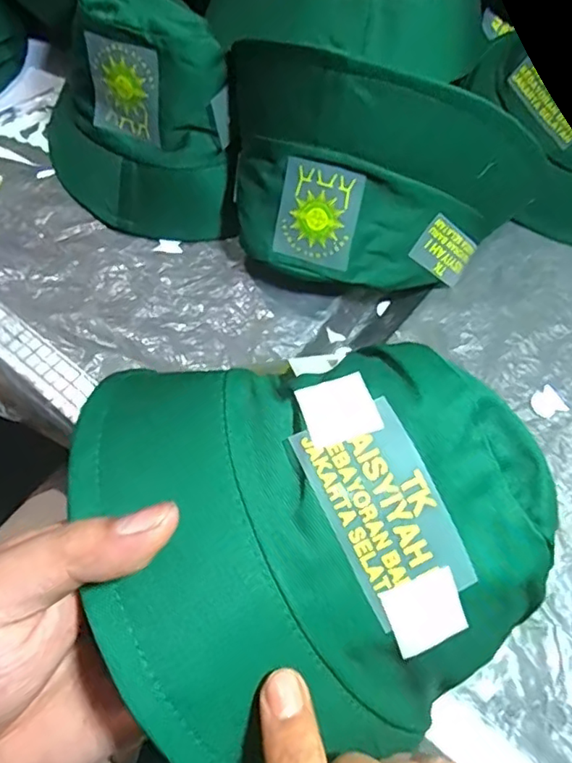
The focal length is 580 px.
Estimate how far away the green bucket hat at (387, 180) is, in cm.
40.2
